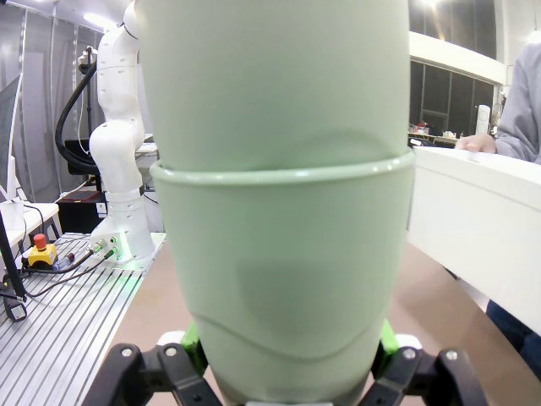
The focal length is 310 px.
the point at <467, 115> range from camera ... 563.0 centimeters
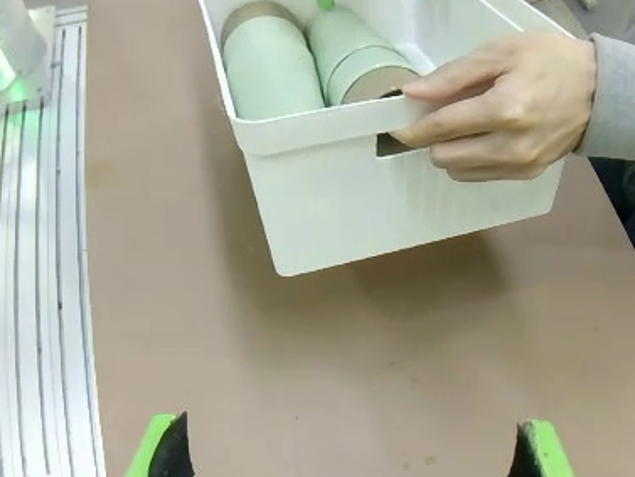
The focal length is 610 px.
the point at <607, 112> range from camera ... 34.9 centimeters
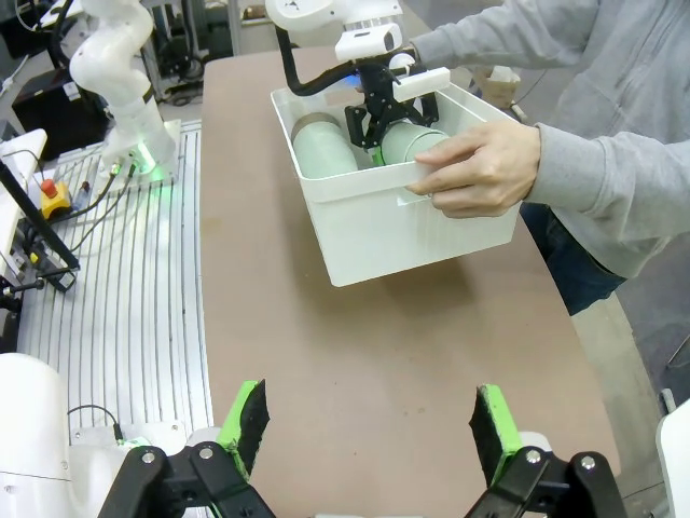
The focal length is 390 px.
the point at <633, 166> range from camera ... 33.6 centimeters
